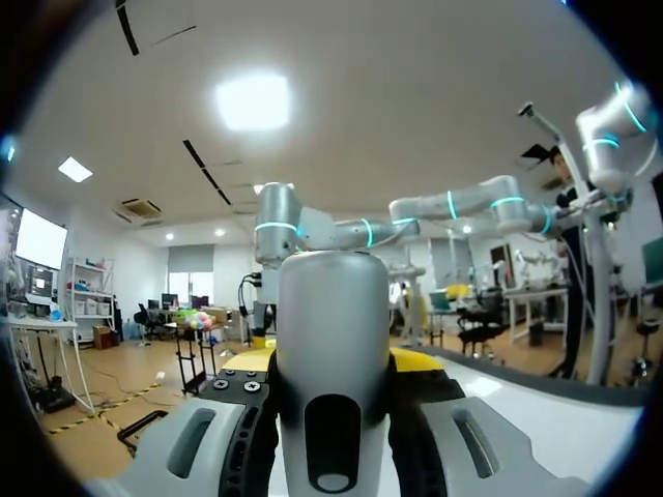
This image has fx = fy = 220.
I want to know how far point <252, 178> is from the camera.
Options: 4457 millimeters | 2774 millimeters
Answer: 2774 millimeters
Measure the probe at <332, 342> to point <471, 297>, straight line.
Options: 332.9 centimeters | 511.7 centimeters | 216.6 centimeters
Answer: 511.7 centimeters
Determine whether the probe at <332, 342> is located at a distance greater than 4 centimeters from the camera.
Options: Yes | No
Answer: Yes
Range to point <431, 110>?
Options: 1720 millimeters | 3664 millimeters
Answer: 1720 millimeters
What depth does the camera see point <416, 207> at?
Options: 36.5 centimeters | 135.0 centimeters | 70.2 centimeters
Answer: 70.2 centimeters
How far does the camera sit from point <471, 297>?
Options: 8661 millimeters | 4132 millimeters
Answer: 4132 millimeters
